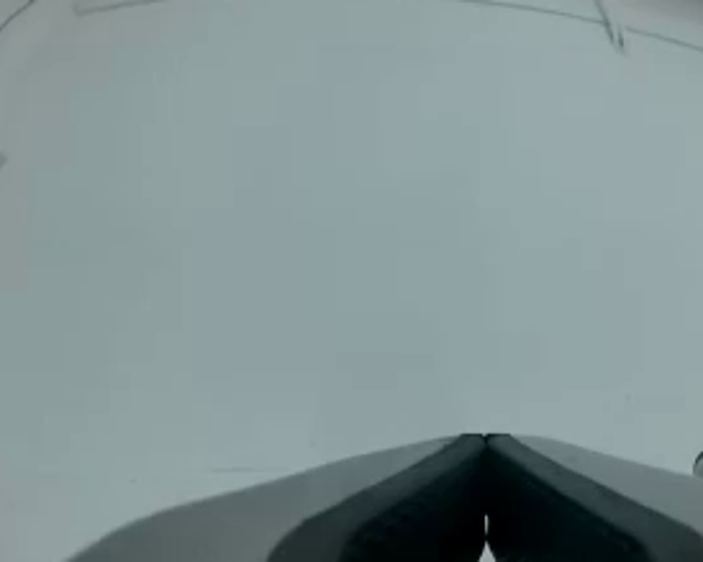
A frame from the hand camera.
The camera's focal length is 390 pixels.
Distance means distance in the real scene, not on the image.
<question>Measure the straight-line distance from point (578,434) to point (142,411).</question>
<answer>About 32.1in.</answer>
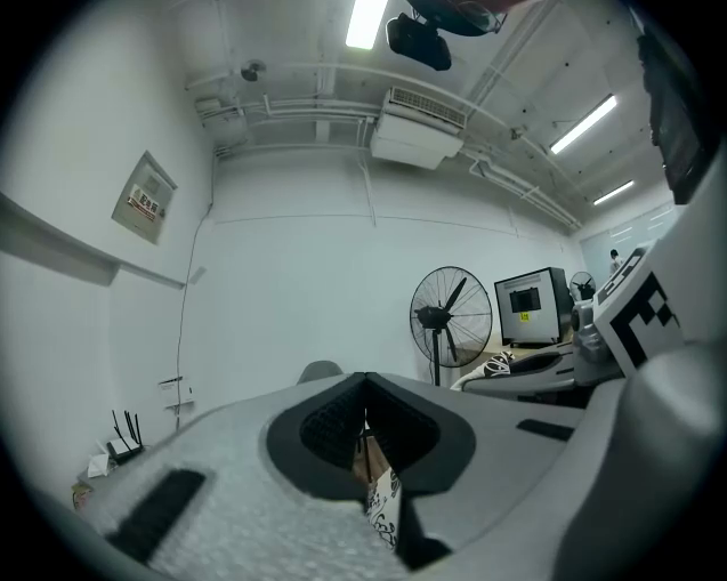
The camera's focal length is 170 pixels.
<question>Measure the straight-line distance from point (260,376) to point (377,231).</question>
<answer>About 71.6in.</answer>
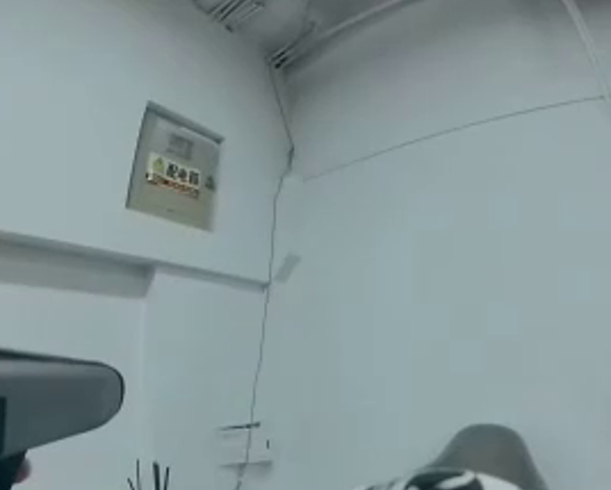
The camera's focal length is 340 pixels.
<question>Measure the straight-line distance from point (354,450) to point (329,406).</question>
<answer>About 10.7in.</answer>
